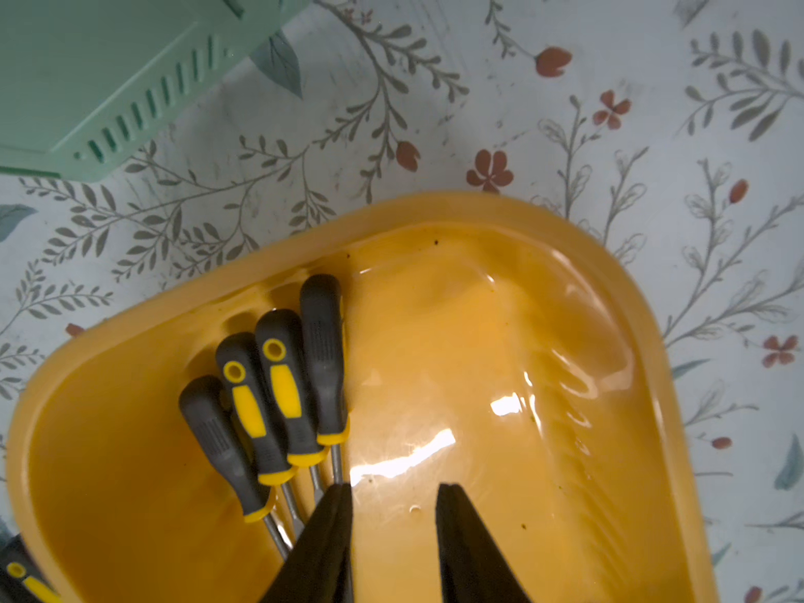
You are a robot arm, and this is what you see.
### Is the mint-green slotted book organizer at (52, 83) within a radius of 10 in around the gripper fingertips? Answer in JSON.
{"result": true}

